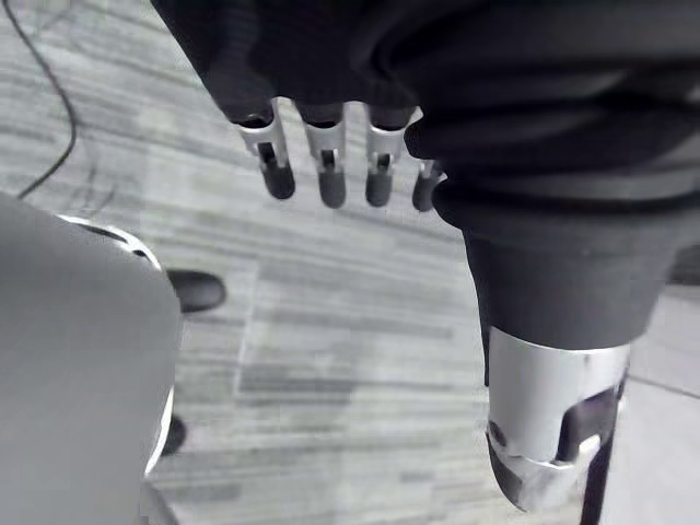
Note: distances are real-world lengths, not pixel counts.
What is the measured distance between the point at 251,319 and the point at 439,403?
49.1cm

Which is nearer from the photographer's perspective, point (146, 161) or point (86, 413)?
point (86, 413)

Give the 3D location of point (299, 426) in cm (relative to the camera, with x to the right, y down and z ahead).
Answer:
(-12.2, 30.7, 66.1)

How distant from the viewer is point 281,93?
8.3 centimetres

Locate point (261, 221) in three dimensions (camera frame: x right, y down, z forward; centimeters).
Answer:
(-18.5, -9.7, 62.3)

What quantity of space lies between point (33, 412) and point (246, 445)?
59.9cm

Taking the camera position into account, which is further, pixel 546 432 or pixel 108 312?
pixel 108 312

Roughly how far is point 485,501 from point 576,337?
40.76 inches

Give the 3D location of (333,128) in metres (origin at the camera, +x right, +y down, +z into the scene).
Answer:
(-0.011, -0.058, 0.132)

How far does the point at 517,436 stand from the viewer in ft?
0.264

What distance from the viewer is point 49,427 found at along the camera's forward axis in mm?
110

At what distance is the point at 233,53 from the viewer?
2.68 inches

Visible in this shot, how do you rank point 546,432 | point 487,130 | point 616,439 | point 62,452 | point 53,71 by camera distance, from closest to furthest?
1. point 487,130
2. point 546,432
3. point 62,452
4. point 53,71
5. point 616,439

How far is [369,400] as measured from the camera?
72.2 centimetres

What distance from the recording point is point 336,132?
13.6 cm

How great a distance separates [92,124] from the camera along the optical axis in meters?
0.516

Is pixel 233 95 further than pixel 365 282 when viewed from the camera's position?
No

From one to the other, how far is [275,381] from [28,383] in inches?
22.36

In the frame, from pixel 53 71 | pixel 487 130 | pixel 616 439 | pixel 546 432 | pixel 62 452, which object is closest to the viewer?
pixel 487 130

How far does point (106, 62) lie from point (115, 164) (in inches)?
6.31

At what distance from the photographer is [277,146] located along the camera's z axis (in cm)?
12.5

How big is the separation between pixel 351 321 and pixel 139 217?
42.7cm

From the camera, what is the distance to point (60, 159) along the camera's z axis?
50.2 centimetres
